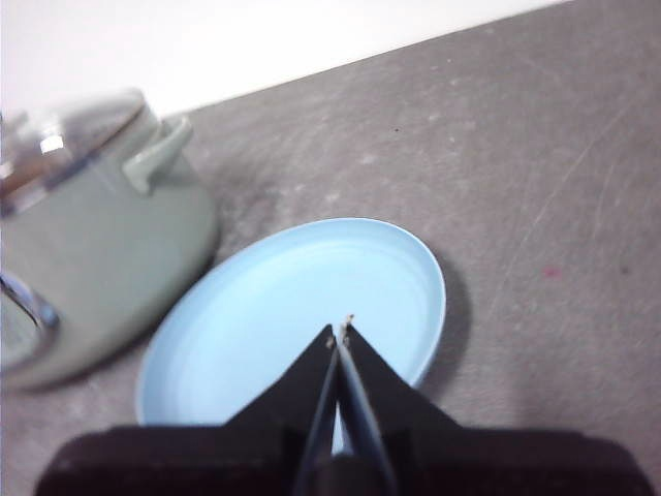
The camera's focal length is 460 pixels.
[request] What's the distance between the gripper's fingertips and the lid located at 46,145?
Options: 34 inches | 67 inches | 17 inches
[reply] 17 inches
[request] Euclidean distance, fingertips → the plate located at 244,322?
Options: 15 inches | 28 inches | 5 inches | 8 inches
[reply] 8 inches
